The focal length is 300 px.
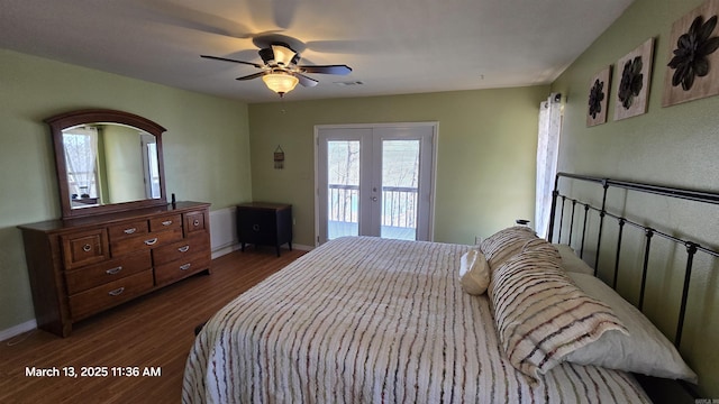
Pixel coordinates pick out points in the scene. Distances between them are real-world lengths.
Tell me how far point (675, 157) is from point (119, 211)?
4319mm

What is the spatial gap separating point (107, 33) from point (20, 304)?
2416 millimetres

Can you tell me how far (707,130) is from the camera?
1071 mm

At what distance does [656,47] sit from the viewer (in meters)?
1.41

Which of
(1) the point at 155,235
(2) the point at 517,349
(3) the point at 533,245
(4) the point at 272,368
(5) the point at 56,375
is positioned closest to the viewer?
(2) the point at 517,349

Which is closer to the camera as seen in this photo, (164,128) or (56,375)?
(56,375)

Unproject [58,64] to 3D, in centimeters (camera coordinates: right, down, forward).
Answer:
(-270, -124, 274)

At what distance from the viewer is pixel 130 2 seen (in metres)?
1.68

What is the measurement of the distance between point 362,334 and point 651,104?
5.59 ft

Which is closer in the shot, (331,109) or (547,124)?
(547,124)

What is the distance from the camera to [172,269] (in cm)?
338

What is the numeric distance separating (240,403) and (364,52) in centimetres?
246

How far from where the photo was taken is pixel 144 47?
7.75 feet

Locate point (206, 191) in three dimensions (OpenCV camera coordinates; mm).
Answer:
(-2204, -153, 4379)

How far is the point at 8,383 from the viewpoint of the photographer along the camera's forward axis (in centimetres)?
203

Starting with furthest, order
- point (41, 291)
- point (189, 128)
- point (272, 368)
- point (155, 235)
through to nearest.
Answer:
point (189, 128) → point (155, 235) → point (41, 291) → point (272, 368)

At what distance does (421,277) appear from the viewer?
202 cm

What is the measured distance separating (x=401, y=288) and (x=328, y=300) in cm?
46

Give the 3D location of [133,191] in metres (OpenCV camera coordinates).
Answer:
(-2.53, -0.12, 3.40)

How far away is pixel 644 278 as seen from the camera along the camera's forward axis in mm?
1353

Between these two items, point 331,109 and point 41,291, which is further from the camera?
point 331,109

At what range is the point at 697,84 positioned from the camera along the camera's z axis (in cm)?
111

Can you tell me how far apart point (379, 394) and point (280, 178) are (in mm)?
4162
